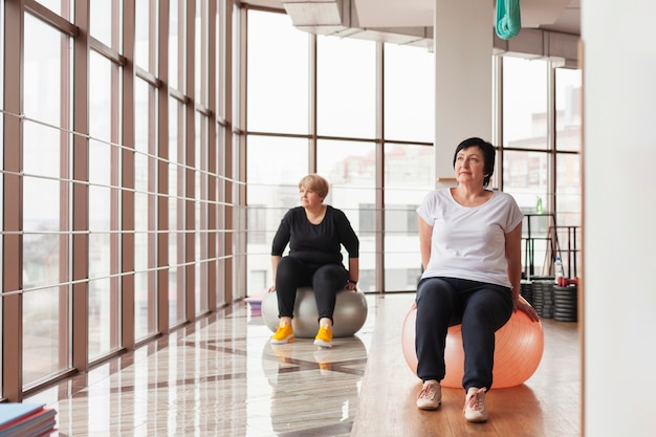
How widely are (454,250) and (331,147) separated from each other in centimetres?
529

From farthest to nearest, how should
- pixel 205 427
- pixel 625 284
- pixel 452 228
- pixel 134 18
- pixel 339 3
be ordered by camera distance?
pixel 339 3 > pixel 134 18 > pixel 452 228 > pixel 205 427 > pixel 625 284

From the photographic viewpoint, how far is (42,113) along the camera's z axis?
350 centimetres

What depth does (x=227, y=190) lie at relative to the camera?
708 centimetres

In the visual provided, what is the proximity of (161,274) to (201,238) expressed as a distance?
1.51 m

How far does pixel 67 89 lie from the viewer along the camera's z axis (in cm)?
372

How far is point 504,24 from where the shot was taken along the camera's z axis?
4.48 m

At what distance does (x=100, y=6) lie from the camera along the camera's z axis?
4.24 meters

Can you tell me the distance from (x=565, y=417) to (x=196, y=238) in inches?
164

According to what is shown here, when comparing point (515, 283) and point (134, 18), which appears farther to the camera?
point (134, 18)

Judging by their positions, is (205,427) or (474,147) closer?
(205,427)

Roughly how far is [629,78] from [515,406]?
2026mm

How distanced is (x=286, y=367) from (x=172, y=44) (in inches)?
124

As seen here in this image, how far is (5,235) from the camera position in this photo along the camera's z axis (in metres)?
2.95

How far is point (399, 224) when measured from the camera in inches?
334

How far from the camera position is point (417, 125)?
8578 mm

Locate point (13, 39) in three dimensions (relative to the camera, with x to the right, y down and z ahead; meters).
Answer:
(-1.29, -0.73, 2.96)

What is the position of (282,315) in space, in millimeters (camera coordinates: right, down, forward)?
(-278, 595, 4414)

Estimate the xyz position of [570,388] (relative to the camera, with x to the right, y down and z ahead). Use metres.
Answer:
(1.02, 0.71, 3.03)

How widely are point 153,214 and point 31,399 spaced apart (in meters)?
2.19

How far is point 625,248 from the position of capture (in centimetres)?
92

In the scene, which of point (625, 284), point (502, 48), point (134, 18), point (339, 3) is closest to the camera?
point (625, 284)
